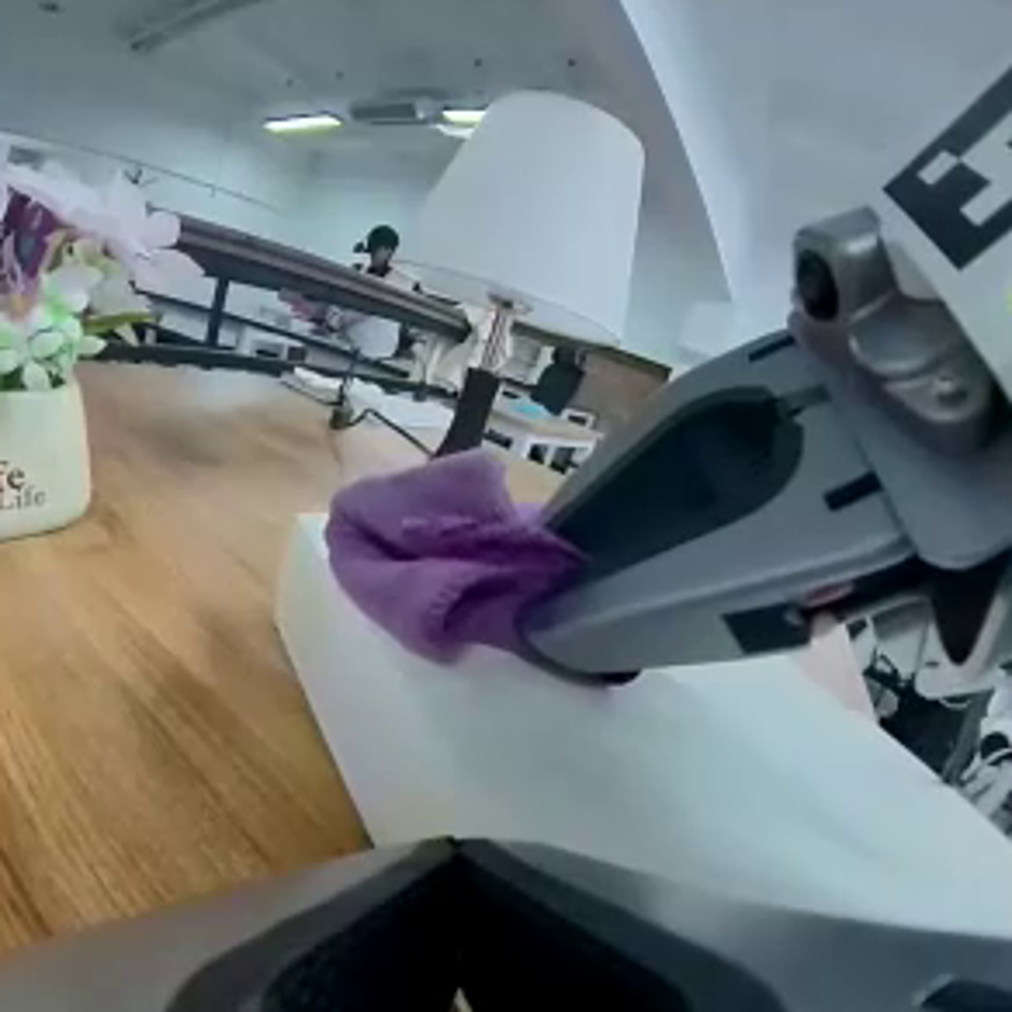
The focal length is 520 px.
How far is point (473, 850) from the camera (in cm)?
10.1
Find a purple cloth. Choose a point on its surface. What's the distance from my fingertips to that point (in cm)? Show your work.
Where the fingertips would meet: pixel (489, 819), depth ≈ 11.0 cm
Purple cloth: pixel (434, 549), depth ≈ 14.4 cm
Forward = object depth - fingertip depth = 14.4 - 11.0 = 3.4 cm
Right of the fingertips ≈ -1.3 cm
Down from the fingertips ≈ -6.2 cm
Straight-line distance = √(forward² + right² + down²) = √(3.4² + (-1.3)² + (-6.2)²) = 7.2 cm
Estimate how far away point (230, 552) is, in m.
0.299
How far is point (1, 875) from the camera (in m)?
0.104
